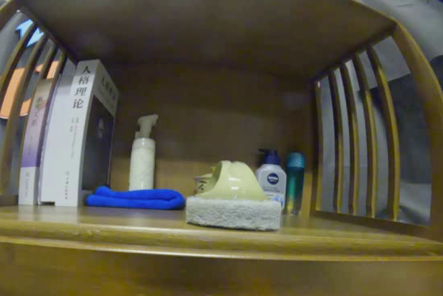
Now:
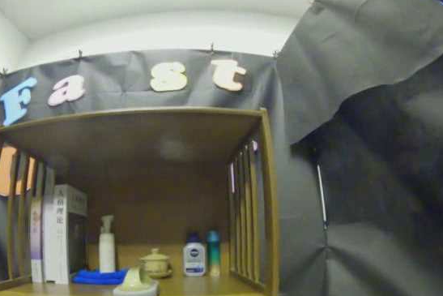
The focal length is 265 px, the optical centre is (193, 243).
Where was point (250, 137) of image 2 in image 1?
[371, 43]
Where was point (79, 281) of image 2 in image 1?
[98, 203]
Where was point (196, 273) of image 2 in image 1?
hidden
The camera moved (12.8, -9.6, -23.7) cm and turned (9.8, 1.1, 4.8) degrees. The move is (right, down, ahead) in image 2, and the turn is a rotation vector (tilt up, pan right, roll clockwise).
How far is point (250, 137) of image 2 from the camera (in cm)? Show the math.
In image 1: (371, 43)
Lens distortion: too large to triangulate
Depth ~ 51.5 cm
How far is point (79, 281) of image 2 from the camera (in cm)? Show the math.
In image 1: (98, 203)
Lens distortion: too large to triangulate
Depth ~ 59.4 cm
